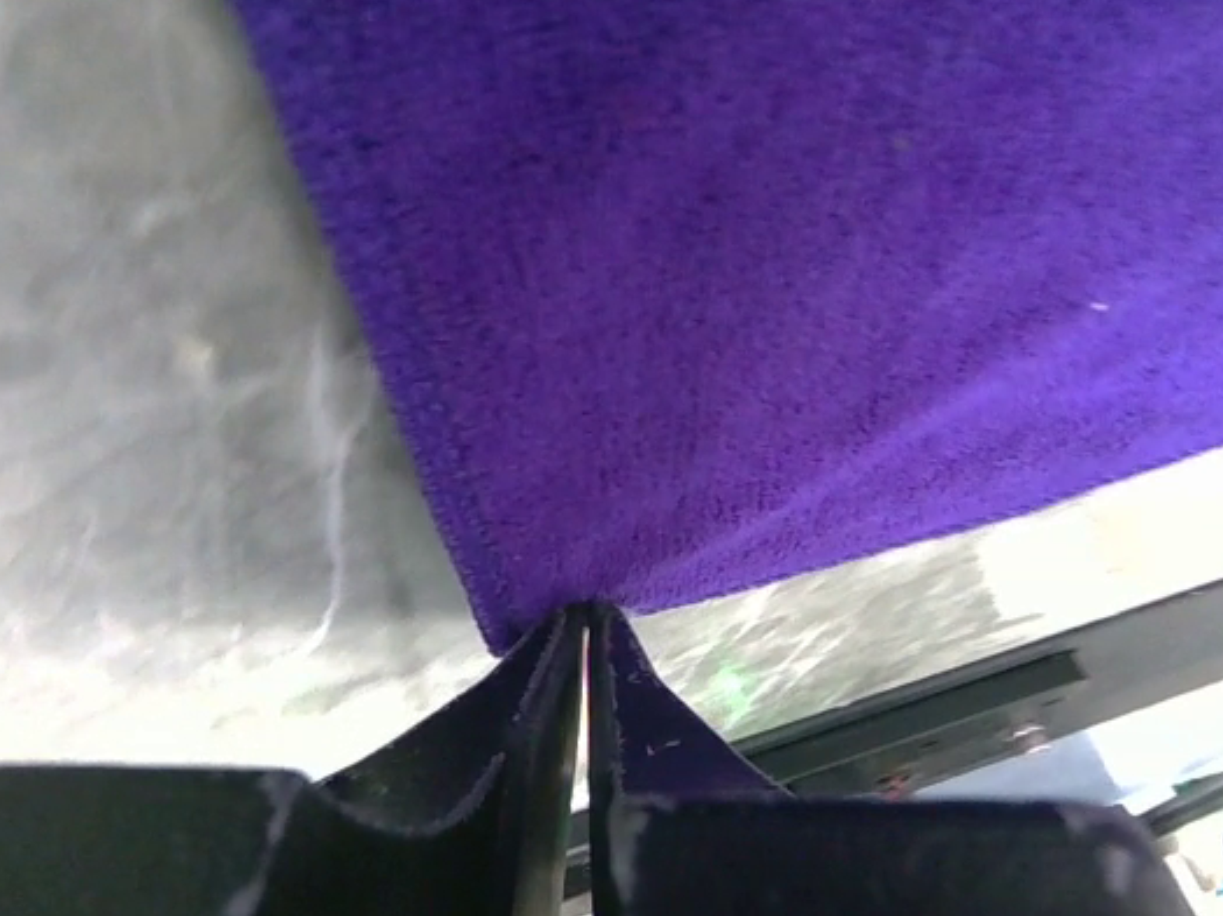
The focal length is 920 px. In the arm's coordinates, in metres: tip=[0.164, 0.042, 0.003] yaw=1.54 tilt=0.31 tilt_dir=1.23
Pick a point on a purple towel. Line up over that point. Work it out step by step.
Purple towel: pixel (851, 250)
Going straight down, the gripper lands at: (577, 611)
Gap right in the image ≈ 0.032 m
Gap up in the image ≈ 0.069 m
Image right, in the arm's axes = (cos(yaw), sin(yaw)) = (cos(1.54), sin(1.54)) = (0.031, 1.000)
Image up, in the arm's axes = (-sin(yaw), cos(yaw)) = (-1.000, 0.031)
Move = gap right × image right + gap up × image up = 0.032 × (0.031, 1.000) + 0.069 × (-1.000, 0.031) = (-0.068, 0.034) m
New position = tip + move = (0.164, 0.042) + (-0.068, 0.034) = (0.096, 0.076) m
Length of the move = √((-0.068)² + 0.034²) = 0.076 m
Already lined up (within 0.02 m)? 0.076 ≥ 0.02, so no
